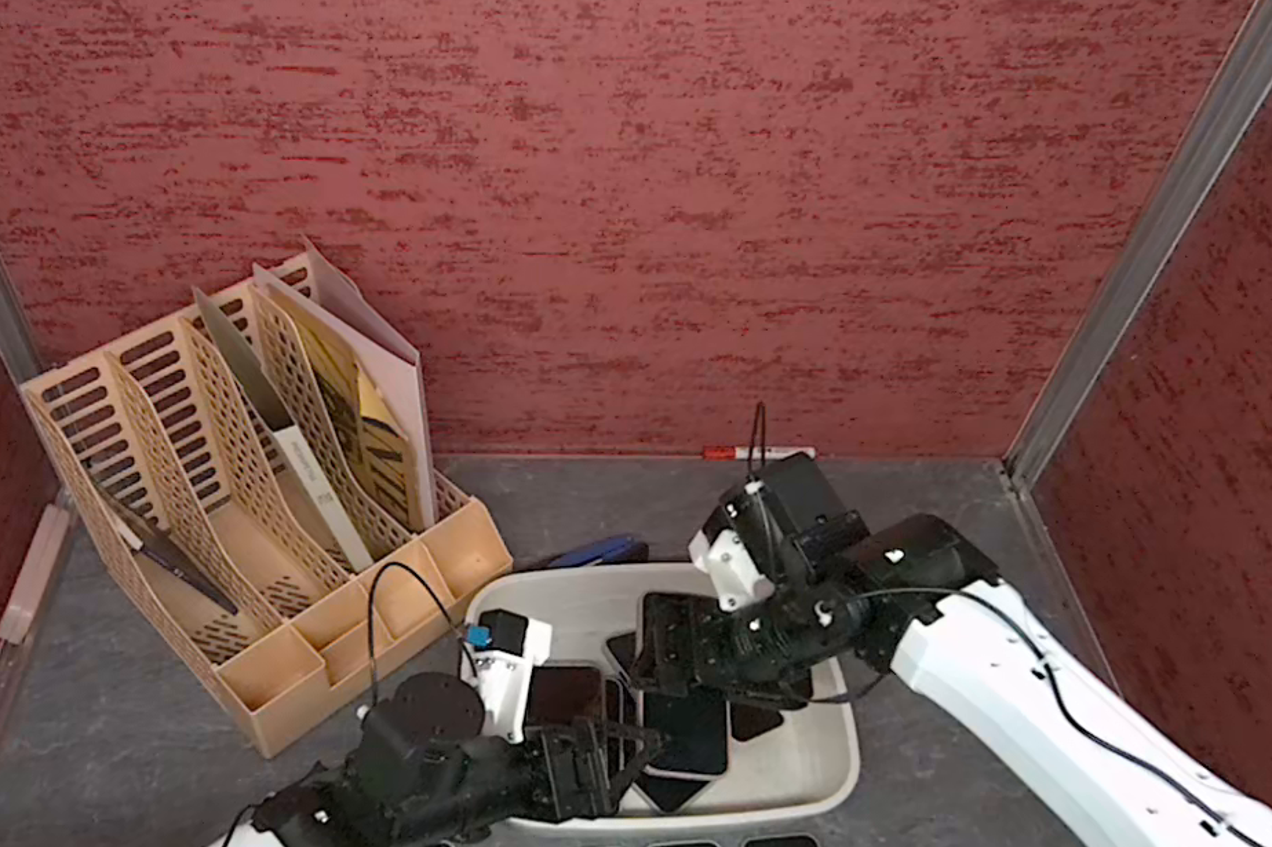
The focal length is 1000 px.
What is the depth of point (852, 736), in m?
0.908
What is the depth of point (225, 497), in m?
1.162
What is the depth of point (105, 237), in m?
1.037
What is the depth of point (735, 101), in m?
0.918
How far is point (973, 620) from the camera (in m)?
0.523
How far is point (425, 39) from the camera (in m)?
0.876
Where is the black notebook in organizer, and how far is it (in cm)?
(159, 543), 112.5 cm
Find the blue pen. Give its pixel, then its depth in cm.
(620, 546), 112.6 cm
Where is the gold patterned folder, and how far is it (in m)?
(381, 412), 0.928 m
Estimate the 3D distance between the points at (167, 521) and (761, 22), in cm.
77.8
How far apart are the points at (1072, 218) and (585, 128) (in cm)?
51.5
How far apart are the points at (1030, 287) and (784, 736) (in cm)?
56.2
